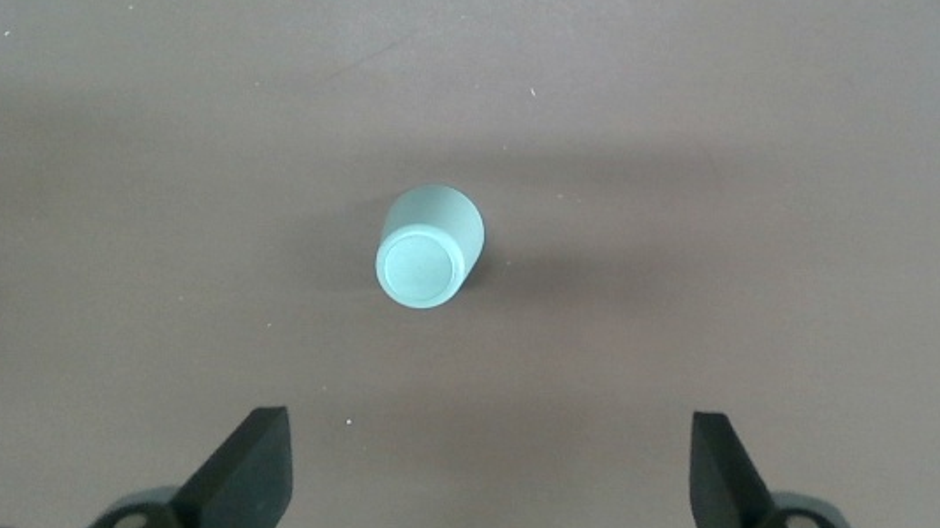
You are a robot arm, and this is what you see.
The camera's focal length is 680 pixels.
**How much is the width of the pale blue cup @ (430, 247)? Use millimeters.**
62

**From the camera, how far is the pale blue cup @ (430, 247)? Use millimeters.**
428

